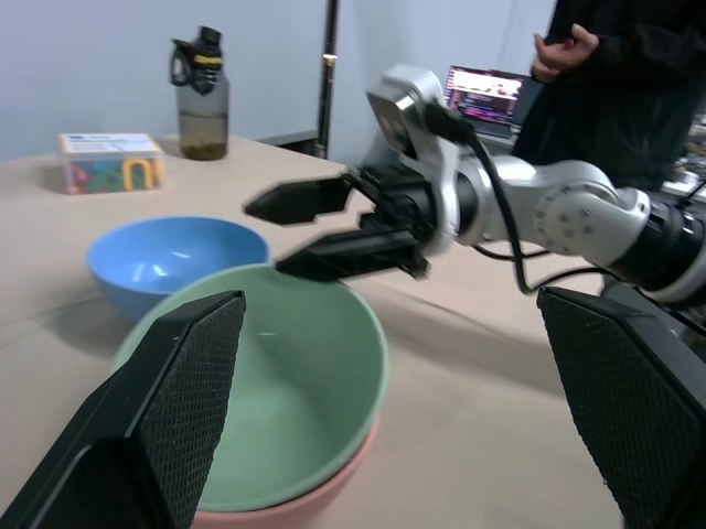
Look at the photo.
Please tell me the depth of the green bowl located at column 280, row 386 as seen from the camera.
~25.5 cm

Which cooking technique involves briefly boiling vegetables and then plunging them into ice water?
Blanching

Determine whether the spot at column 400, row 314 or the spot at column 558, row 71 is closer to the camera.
The spot at column 400, row 314

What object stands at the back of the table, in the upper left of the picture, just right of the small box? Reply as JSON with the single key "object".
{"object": "water bottle"}

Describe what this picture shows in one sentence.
A robot arm with a black gripper reaches over colourful bowls on a pale table, with a bottle, a small box, a laptop and a person in the background.

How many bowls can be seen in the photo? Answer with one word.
Three

